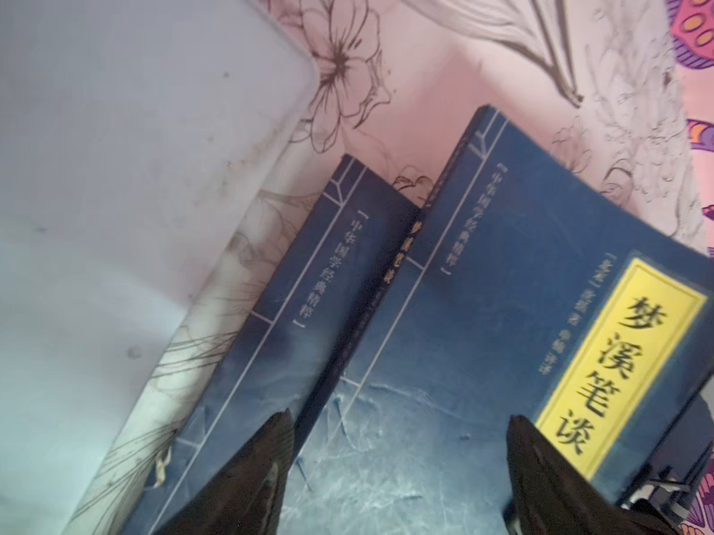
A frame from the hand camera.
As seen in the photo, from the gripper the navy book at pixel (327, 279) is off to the left.
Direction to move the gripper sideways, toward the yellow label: right.
